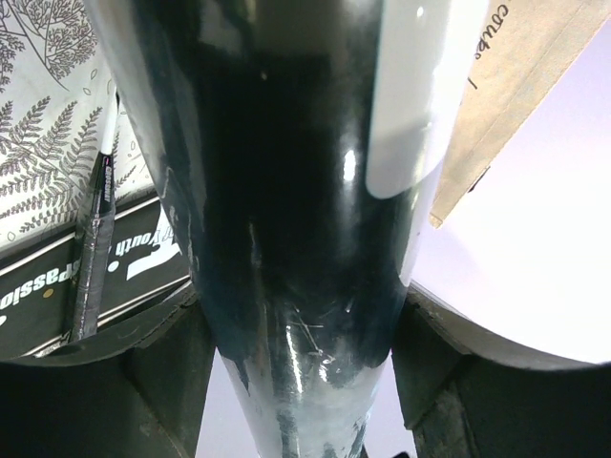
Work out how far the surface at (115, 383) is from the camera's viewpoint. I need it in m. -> 0.064 m
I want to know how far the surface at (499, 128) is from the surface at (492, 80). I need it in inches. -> 1.9 in
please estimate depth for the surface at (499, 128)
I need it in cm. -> 37.8 cm
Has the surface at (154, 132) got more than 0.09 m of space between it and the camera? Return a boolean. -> False
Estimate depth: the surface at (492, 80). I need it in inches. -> 14.4 in
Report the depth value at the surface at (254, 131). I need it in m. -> 0.062 m
